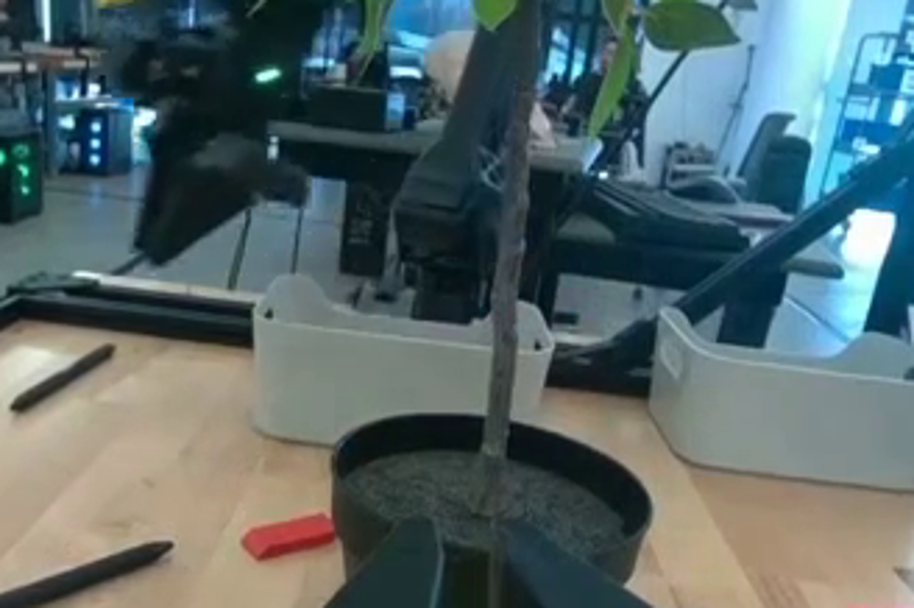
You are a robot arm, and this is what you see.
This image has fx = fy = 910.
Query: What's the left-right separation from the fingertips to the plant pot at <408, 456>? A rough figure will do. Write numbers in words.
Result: two millimetres to the left
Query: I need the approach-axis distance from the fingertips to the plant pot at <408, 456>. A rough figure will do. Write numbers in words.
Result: two hundred sixty-four millimetres
